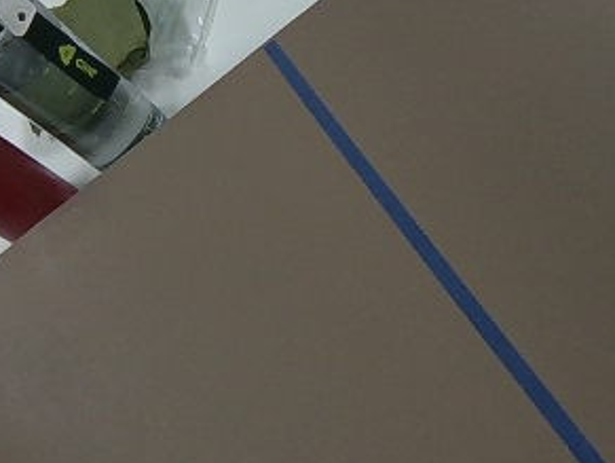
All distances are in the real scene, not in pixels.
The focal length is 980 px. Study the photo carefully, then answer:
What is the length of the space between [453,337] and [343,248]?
8.8 cm

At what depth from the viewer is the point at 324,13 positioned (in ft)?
2.136

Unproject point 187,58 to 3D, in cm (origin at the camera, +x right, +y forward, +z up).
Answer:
(-10.0, 82.2, 14.5)

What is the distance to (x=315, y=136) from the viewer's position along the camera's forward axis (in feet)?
2.016

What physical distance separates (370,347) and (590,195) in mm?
146

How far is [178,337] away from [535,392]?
21.8 centimetres

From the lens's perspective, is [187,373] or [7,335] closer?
[187,373]

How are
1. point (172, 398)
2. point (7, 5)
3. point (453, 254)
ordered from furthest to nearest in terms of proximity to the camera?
point (7, 5), point (172, 398), point (453, 254)

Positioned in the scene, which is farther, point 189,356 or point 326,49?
point 326,49

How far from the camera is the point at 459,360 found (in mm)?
521

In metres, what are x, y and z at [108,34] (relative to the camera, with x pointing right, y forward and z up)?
(-0.162, 0.807, 0.161)

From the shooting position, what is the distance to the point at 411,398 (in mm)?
524

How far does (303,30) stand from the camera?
0.653 m

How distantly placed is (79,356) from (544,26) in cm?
34.9

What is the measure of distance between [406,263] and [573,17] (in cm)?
17.9

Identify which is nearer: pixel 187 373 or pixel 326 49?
pixel 187 373

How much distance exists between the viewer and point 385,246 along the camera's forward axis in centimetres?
56.5

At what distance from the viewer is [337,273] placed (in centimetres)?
57.2

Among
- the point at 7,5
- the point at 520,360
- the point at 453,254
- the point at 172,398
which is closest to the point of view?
the point at 520,360

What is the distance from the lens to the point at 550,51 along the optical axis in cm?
56.9

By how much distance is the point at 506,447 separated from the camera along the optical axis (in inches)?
19.43

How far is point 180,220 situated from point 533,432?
26.2 cm

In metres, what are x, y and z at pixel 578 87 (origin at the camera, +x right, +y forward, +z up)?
(0.155, 0.552, 0.082)
